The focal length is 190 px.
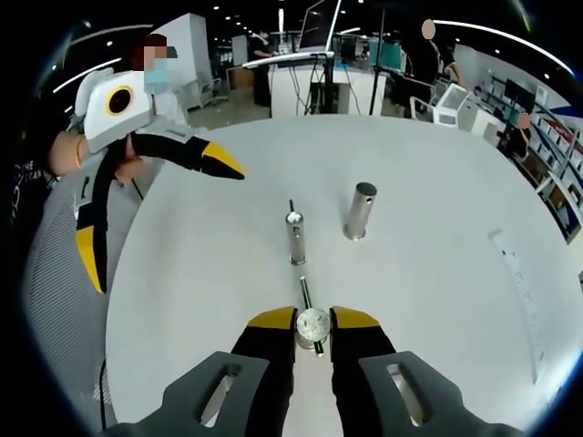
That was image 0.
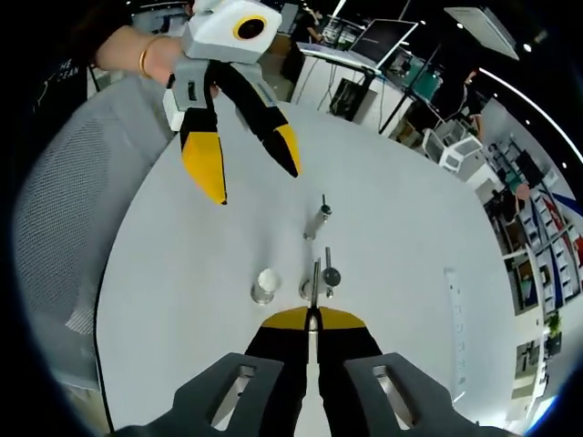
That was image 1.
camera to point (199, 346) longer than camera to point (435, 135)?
No
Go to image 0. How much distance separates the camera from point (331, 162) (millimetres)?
Roughly 302 millimeters
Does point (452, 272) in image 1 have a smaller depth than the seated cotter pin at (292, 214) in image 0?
No
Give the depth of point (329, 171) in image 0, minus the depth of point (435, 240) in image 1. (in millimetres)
-65 millimeters
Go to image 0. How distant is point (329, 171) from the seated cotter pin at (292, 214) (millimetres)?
Roughly 164 millimeters
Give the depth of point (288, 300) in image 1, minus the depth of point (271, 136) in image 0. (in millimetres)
-164 millimeters
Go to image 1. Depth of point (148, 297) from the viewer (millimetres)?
Roughly 155 millimeters
